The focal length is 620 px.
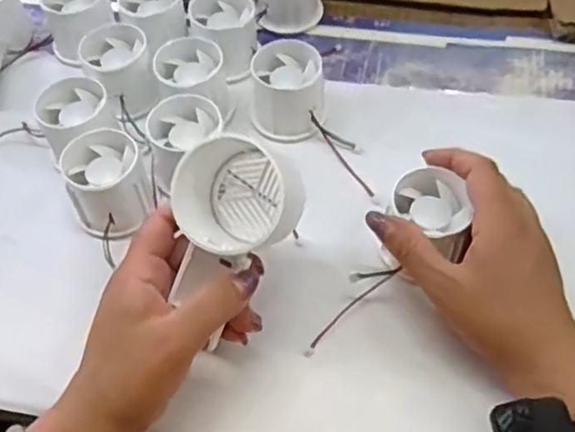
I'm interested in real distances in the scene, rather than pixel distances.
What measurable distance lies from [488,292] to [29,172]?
1.123 feet

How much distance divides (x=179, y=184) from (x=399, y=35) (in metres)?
0.294

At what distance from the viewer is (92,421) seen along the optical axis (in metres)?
0.298

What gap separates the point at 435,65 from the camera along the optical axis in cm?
50.4

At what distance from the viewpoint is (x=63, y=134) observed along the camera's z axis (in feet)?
1.367

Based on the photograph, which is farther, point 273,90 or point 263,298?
point 273,90

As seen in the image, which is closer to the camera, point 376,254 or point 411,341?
point 411,341

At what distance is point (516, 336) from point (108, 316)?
8.23 inches

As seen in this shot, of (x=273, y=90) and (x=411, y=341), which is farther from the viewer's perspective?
(x=273, y=90)

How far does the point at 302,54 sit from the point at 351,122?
0.202ft

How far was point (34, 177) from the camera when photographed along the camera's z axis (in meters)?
0.471

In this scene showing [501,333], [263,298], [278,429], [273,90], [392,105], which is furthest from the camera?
[392,105]

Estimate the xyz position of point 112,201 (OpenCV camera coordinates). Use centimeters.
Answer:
(-11.3, -0.9, 39.8)

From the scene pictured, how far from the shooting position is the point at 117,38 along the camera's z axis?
47.4 cm

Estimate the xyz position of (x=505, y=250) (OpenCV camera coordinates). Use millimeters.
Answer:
(117, 19, 336)

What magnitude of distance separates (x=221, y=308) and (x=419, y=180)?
0.154 m

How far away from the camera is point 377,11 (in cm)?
55.1

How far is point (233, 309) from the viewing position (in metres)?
0.315

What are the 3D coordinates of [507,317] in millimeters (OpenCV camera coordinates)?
(113, 52, 322)

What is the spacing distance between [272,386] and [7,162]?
10.72 inches

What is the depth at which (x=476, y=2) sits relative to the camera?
0.546 meters

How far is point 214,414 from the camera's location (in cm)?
35.1

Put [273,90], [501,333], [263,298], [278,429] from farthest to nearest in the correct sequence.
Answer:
[273,90] > [263,298] > [278,429] > [501,333]
